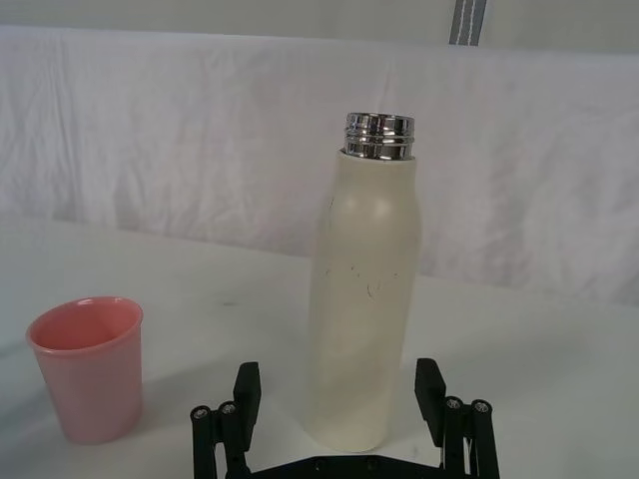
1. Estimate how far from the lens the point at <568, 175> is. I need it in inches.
Roughly 21.1 in.
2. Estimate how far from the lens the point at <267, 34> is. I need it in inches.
Roughly 30.1 in.
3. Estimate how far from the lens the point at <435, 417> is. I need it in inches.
Roughly 6.0 in.
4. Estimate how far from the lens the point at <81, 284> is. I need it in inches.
Roughly 18.8 in.
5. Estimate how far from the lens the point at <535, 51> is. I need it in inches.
Roughly 20.1 in.
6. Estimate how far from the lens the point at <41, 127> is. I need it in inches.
Roughly 26.8 in.
